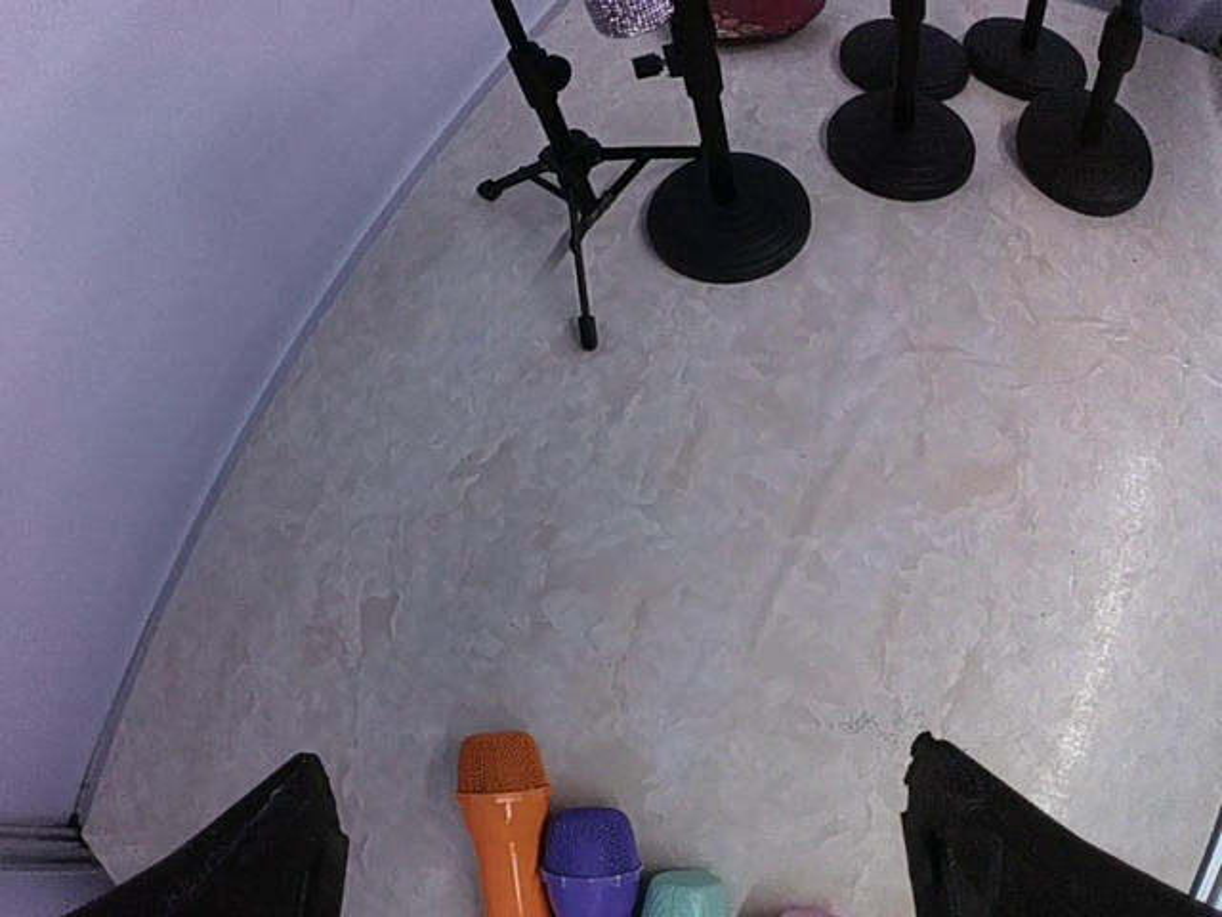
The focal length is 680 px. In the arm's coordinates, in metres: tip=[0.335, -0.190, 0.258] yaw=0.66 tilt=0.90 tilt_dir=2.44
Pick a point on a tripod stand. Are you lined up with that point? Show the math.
Tripod stand: at (569, 153)
Going straight down, the gripper lands at: (747, 755)
Offset right in the picture ≈ -0.069 m
Offset up in the picture ≈ 0.350 m
Picture right, in the arm's axes = (cos(yaw), sin(yaw)) = (cos(0.66), sin(0.66)) = (0.790, 0.613)
Picture up, in the arm's axes = (-sin(yaw), cos(yaw)) = (-0.613, 0.790)
Move = offset right × picture right + offset up × picture up = -0.069 × (0.790, 0.613) + 0.350 × (-0.613, 0.790) = (-0.269, 0.234) m
Goal = tip + move = (0.335, -0.190) + (-0.269, 0.234) = (0.066, 0.044) m
Distance to move = √((-0.269)² + 0.234²) = 0.357 m
Lined up (within 0.02 m)? 0.357 ≥ 0.02, so no
